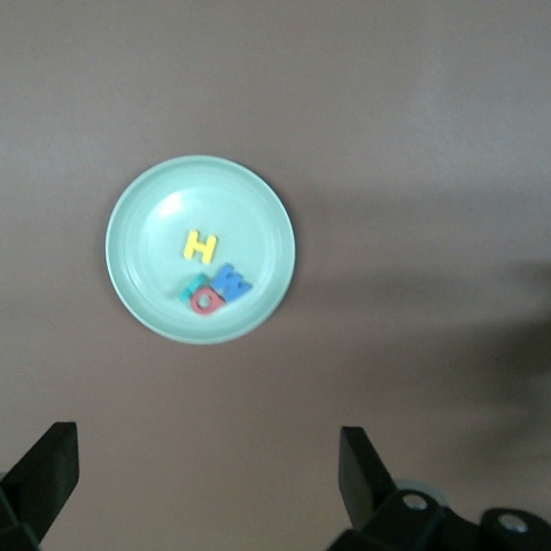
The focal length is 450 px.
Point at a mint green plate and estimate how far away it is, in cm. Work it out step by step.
Position in the image: (209, 195)
Edges: (107, 250), (294, 250)
Apparent span = 294 - 107 = 187 px
True span ~ 19.9 cm
Distance = focal length * true span / apparent span = 450 * 19.9 / 187 = 47.9 cm
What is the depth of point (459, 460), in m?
0.568
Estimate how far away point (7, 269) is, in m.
0.493
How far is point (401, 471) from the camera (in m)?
0.568
